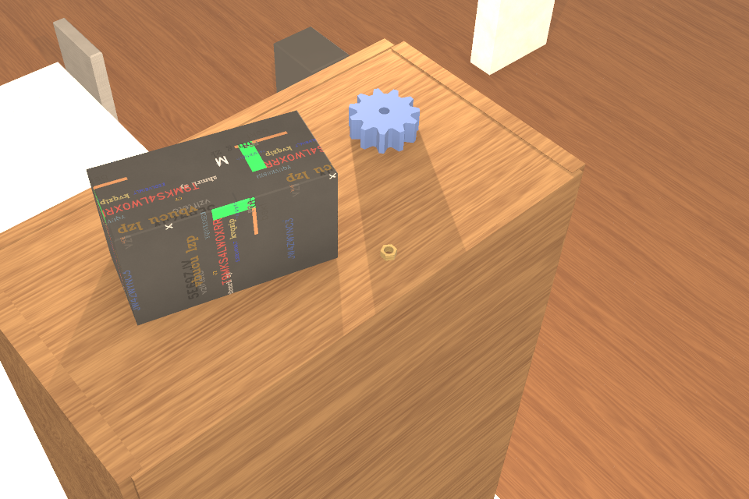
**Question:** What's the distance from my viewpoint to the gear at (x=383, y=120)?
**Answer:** 66.0 cm.

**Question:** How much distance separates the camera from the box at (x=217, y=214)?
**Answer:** 51.6 cm.

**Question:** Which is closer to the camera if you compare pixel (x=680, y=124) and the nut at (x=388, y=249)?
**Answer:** The nut at (x=388, y=249).

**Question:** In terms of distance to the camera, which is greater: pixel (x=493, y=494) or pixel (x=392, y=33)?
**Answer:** Pixel (x=392, y=33).

